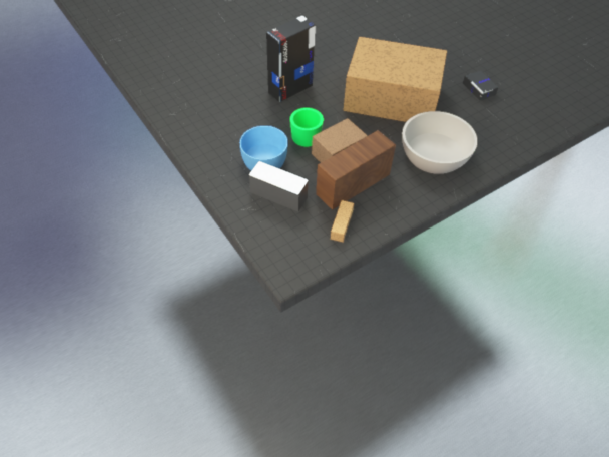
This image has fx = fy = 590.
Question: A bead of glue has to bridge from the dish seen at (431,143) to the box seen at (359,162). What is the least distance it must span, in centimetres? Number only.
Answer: 3.3

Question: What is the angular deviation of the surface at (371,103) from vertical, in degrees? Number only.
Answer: 0

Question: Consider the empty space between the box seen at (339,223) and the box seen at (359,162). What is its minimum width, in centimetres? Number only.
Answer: 0.5

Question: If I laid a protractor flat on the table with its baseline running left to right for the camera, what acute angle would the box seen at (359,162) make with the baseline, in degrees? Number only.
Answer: 38

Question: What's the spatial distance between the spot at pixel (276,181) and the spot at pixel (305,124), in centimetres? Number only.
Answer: 17.3

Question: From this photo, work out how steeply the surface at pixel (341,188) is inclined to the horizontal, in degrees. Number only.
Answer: 90

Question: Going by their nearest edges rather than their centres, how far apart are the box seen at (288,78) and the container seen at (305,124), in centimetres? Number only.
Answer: 7.1

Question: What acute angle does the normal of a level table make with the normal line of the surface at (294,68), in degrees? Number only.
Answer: 90

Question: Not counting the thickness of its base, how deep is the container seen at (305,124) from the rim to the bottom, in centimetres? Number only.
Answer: 3.3

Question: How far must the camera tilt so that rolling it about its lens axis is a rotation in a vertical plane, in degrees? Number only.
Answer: 53

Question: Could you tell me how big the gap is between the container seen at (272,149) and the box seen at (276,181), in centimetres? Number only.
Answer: 0.8

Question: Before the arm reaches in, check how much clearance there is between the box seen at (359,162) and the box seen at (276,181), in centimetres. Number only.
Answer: 1.6

